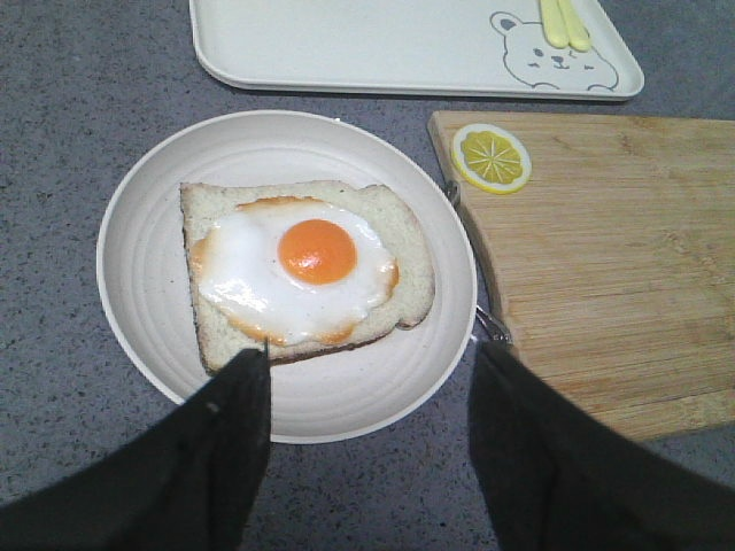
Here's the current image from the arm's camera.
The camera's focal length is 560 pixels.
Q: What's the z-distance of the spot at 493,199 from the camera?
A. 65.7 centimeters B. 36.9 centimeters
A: B
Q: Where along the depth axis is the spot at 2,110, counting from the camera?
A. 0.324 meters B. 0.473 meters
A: A
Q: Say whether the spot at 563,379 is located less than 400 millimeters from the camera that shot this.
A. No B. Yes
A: B
